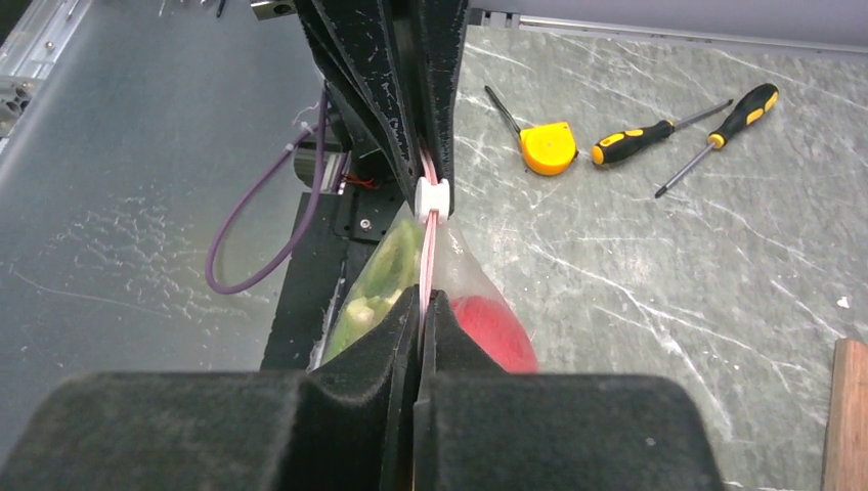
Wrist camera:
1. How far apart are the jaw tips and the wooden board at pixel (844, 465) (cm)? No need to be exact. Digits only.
45
